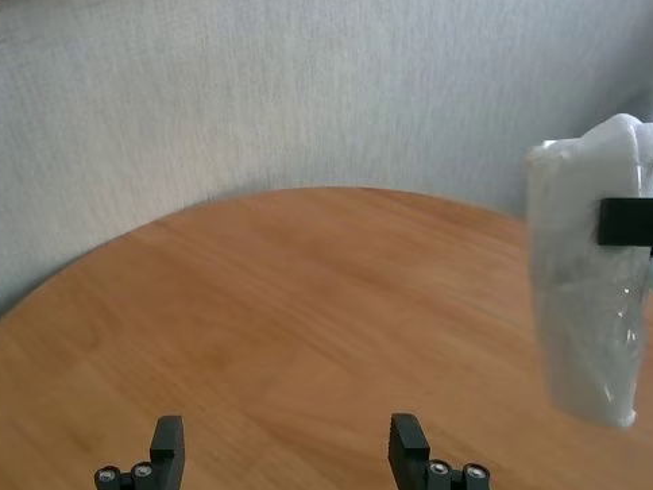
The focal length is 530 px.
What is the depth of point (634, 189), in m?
0.21
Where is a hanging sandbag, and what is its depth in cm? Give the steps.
Location: (592, 290)
Endpoints: (571, 413), (598, 124)
Apparent size = √((598 − 571)² + (413 − 124)²) = 290 px
Actual size ≈ 12.8 cm
Depth = focal length × actual size / apparent size = 530 × 12.8 / 290 = 23.4 cm
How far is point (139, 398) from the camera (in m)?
0.39
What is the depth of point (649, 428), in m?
0.33
